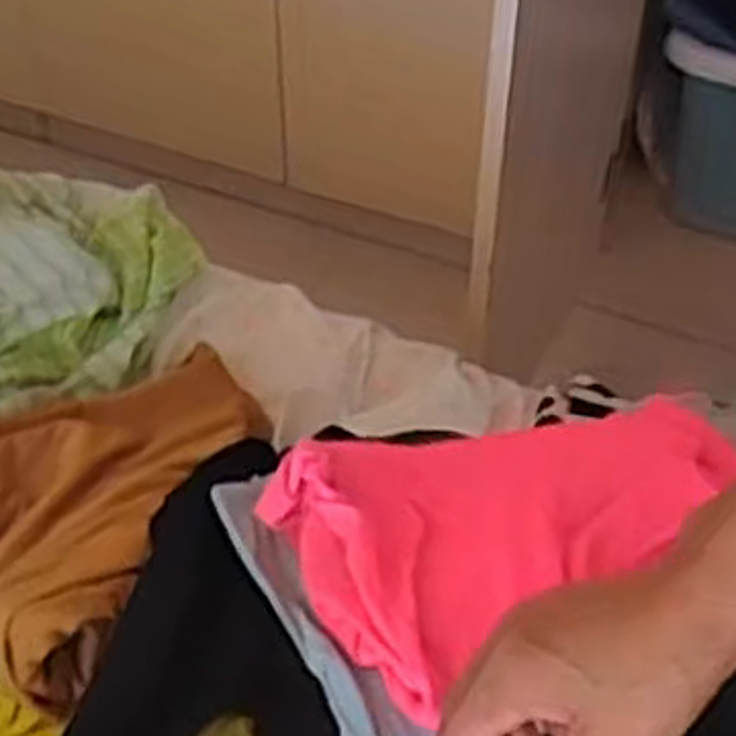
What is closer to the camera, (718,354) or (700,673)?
(700,673)

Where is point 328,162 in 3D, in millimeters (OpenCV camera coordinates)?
(-51, -261, 1644)

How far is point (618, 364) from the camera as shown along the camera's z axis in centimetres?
167.9

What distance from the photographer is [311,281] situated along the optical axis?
6.154ft

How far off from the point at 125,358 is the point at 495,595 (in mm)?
397

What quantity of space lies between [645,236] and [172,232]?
0.789m

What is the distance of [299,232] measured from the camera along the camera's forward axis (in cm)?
179.9

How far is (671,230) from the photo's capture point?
5.205 feet

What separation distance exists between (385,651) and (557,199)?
3.538ft

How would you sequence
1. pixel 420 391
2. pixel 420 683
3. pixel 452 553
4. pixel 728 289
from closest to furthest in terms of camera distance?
pixel 420 683 → pixel 452 553 → pixel 420 391 → pixel 728 289

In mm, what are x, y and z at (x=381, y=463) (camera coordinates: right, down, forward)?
(7, 49, 676)

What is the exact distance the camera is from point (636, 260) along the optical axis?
1.611 m

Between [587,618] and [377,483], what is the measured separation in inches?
8.80

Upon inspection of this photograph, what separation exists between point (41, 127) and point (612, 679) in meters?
1.542

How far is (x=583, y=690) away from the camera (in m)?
0.445

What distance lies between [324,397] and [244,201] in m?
0.952

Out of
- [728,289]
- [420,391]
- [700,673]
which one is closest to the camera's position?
[700,673]

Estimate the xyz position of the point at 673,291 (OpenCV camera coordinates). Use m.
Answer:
(0.374, -0.094, 1.631)

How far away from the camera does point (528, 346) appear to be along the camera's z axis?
1675 millimetres

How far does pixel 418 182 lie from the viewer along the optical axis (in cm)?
163.4

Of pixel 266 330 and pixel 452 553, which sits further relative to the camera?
pixel 266 330

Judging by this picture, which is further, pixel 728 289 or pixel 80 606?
pixel 728 289

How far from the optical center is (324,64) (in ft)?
5.122
